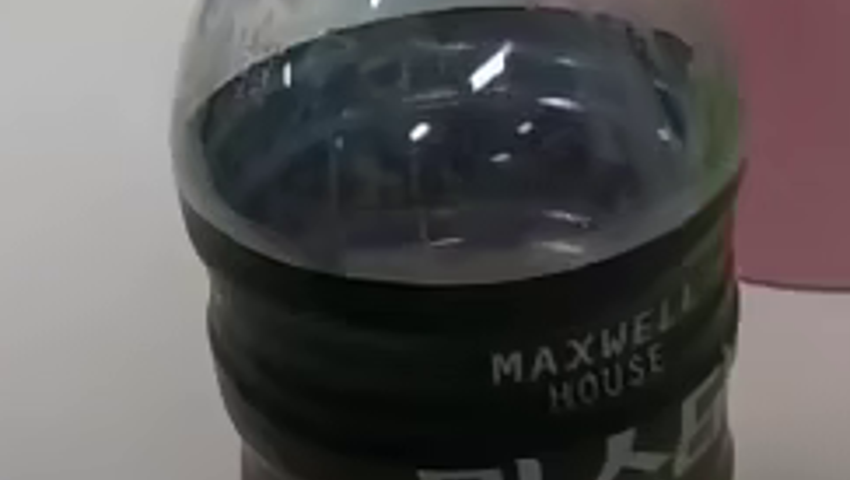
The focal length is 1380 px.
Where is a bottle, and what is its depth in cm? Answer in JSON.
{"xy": [459, 190], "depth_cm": 14.0}
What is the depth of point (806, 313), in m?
0.33
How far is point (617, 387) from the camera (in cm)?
15.5
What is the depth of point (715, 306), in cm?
16.6
